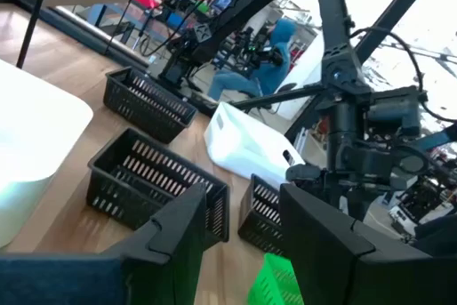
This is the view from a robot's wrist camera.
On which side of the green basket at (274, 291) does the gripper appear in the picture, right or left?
Left

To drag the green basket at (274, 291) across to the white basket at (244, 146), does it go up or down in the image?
Up

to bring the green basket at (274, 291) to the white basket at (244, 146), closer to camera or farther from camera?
Farther

